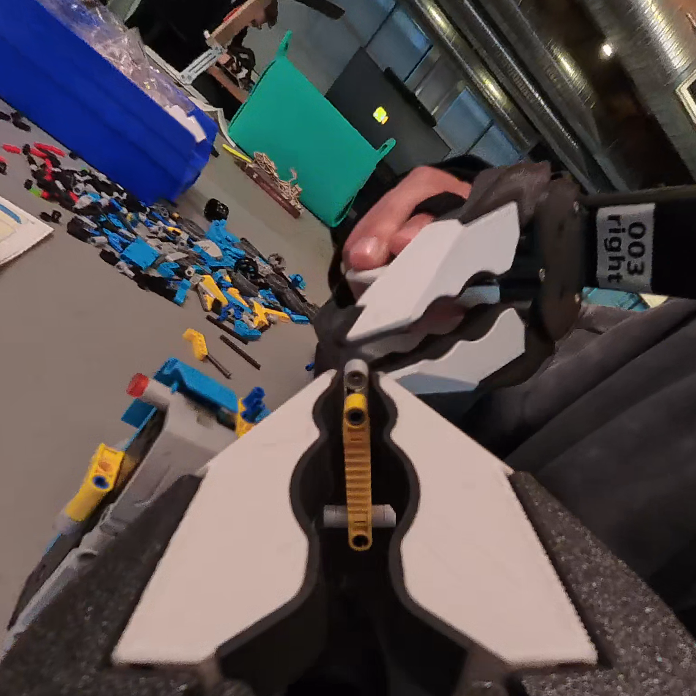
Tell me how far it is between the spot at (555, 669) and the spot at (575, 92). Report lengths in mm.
around 6139mm
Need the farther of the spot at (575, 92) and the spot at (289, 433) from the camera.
the spot at (575, 92)
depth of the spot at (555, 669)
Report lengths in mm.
around 56mm
